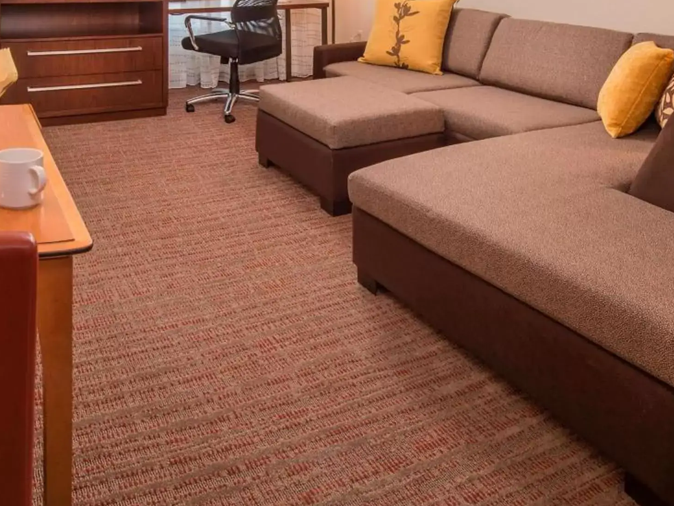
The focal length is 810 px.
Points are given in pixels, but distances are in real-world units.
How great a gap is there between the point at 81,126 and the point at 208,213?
202 centimetres

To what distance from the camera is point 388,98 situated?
3830 millimetres

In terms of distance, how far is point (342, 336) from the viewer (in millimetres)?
2550

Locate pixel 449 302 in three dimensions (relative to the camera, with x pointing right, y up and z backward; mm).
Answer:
(322, -139, -2333)

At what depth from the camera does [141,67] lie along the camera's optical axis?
5.40 m

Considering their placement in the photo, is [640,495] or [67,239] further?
[640,495]

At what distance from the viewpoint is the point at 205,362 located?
2419mm

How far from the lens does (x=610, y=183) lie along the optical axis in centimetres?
254

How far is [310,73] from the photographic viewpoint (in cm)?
686

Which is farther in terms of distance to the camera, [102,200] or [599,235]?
[102,200]

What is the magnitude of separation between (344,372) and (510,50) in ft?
8.14

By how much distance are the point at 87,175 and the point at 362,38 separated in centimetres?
307

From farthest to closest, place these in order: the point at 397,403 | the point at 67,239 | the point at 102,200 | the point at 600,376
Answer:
the point at 102,200 > the point at 397,403 > the point at 600,376 > the point at 67,239

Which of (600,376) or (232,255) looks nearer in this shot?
(600,376)

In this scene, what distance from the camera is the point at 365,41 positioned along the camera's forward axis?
5700 millimetres

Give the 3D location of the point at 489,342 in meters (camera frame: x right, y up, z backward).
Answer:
(0.41, -0.23, -2.17)

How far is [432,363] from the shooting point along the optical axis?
2.40 m

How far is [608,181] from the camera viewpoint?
8.35 ft

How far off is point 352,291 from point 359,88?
59.8 inches

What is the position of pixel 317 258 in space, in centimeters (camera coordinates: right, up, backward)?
(-7, -2, -315)

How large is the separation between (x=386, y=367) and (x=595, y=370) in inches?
28.0

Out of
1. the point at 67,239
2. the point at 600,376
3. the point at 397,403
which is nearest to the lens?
the point at 67,239

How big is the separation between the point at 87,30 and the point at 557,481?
15.5 ft
